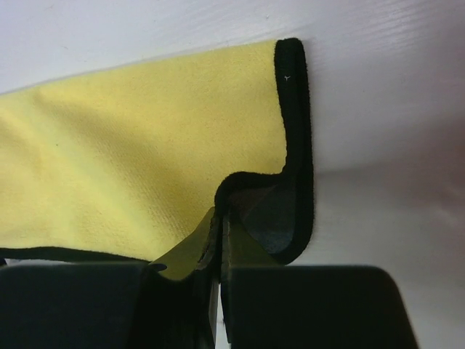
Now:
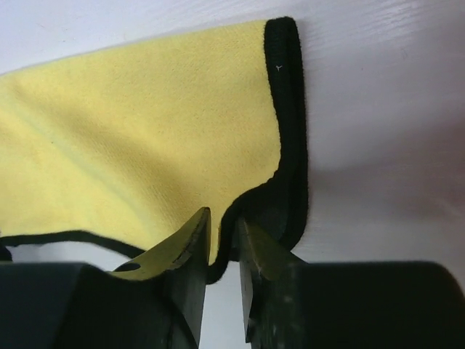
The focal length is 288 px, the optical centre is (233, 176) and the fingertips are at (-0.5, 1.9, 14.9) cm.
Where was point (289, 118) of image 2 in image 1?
[296, 127]
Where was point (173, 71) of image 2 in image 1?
[187, 82]
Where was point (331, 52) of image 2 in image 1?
[335, 67]
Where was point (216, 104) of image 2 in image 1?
[226, 114]
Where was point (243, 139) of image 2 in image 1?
[251, 148]
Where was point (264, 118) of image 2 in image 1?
[271, 127]
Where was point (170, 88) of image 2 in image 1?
[183, 99]
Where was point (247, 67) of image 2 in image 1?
[257, 78]
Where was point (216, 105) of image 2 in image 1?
[226, 115]
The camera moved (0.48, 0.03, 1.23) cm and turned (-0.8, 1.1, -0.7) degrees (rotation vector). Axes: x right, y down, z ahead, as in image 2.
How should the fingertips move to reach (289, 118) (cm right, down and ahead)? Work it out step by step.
Match in image 1: (296, 127)
Lens distortion: small
With the camera's turn undone = (296, 127) rotated by (0.8, -1.1, 0.7) degrees = (291, 124)
Disparity in y = 124 - 118 = 6 px, too small to triangulate
Estimated depth: about 14.6 cm
Right of the camera = (x - centre x) * depth / focal length = (289 - 233) * 14.6 / 288 = 2.8 cm
Down from the camera = (y - centre y) * depth / focal length = (118 - 176) * 14.6 / 288 = -2.9 cm
Offset = (right, down, depth) - fingertips = (2.8, -2.9, 14.6) - (-0.5, 1.9, 14.9) = (3.3, -4.8, -0.3) cm
Between the fingers? no
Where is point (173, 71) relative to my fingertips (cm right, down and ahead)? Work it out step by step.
Match in image 1: (187, 82)
Lens distortion: small, but the shift is too small to rely on once the turn is undone
Estimated depth: about 16.4 cm
Right of the camera = (x - centre x) * depth / focal length = (173 - 233) * 16.4 / 288 = -3.4 cm
Down from the camera = (y - centre y) * depth / focal length = (71 - 176) * 16.4 / 288 = -6.0 cm
Offset = (right, down, depth) - fingertips = (-3.4, -6.0, 16.4) - (-0.5, 1.9, 14.9) = (-2.9, -7.9, 1.5) cm
Between the fingers? no
